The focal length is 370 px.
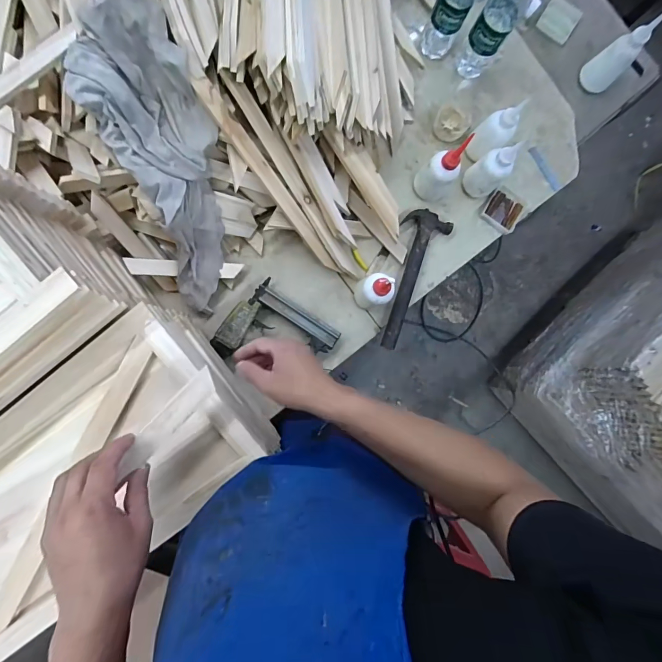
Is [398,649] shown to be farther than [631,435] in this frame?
No

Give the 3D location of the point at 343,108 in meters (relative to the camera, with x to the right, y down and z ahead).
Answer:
(0.020, -0.350, 0.580)

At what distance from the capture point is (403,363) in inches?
54.43

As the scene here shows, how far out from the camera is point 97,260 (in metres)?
0.561

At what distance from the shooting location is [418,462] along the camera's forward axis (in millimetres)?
416

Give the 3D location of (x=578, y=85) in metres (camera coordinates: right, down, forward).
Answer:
(0.523, -0.519, 0.783)

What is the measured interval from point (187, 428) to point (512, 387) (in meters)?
1.082

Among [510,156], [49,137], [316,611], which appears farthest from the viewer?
[510,156]

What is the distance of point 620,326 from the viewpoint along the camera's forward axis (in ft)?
3.499

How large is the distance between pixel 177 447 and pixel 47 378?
0.177 m

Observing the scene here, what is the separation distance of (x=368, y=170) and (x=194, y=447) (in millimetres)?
520

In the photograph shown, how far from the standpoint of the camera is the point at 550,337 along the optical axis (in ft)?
4.186

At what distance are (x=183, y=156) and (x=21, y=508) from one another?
51.1 cm

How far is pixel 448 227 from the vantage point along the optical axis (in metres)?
0.708

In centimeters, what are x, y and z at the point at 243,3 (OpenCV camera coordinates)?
(-13.1, -48.9, 55.0)

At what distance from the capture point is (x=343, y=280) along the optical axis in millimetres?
705

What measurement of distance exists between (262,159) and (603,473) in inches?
49.45

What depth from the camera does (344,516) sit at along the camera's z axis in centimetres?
34.9

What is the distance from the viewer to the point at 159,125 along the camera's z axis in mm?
553

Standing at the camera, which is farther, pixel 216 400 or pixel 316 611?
pixel 216 400

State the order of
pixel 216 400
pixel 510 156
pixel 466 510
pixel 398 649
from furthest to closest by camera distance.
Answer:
pixel 510 156
pixel 216 400
pixel 466 510
pixel 398 649

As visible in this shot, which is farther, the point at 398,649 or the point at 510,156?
the point at 510,156

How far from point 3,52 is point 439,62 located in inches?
28.38
